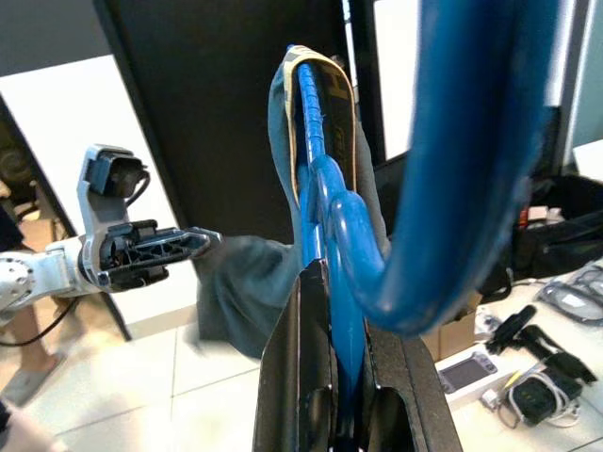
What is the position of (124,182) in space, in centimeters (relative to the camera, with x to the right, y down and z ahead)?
(-16.4, -3.4, 35.3)

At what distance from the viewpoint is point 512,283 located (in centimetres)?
124.0

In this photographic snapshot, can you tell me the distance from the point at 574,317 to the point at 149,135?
1361 millimetres

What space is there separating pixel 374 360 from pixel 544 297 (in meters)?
1.389

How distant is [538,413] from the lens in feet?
2.946

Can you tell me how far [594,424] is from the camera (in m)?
0.884

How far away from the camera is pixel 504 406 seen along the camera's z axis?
951 mm

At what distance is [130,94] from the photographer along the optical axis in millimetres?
1050

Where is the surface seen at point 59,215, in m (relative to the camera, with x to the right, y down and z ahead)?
(-0.700, -0.009, 1.101)

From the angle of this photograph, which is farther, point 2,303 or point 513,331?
point 513,331

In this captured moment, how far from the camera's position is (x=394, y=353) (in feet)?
0.218

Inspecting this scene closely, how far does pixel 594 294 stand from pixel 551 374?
1.211ft

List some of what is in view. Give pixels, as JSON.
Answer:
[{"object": "blue hanger", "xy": [330, 235]}]

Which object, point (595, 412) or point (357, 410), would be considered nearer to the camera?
point (357, 410)

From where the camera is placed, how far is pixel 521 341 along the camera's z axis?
107.3cm

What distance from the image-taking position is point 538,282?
1.269 meters

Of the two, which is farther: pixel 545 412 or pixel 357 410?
pixel 545 412

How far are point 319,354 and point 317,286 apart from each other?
18mm
